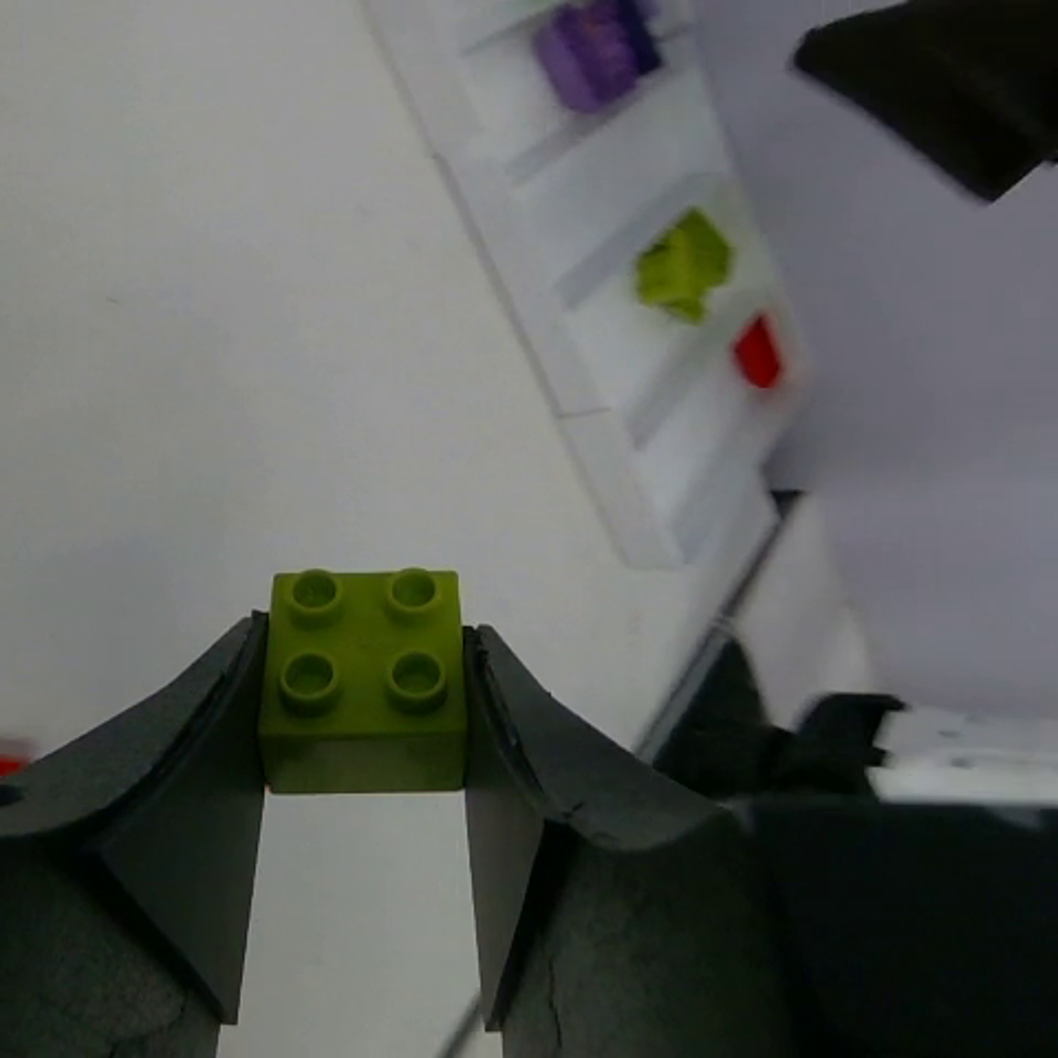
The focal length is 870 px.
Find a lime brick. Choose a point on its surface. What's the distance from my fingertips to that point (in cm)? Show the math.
Where the fingertips would meet: pixel (368, 637), depth ~ 14.9 cm
Lime brick: pixel (364, 679), depth ~ 13.0 cm
Ahead = object depth - fingertip depth = 13.0 - 14.9 = -1.9 cm
Right of the fingertips ~ 0.0 cm
Down from the fingertips ~ 0.4 cm
Straight-line distance = sqrt(ahead**2 + right**2 + down**2) = sqrt((-1.9)**2 + 0.0**2 + 0.4**2) = 1.9 cm
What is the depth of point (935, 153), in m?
0.276
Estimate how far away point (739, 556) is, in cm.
72.1
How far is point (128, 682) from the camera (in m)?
0.361
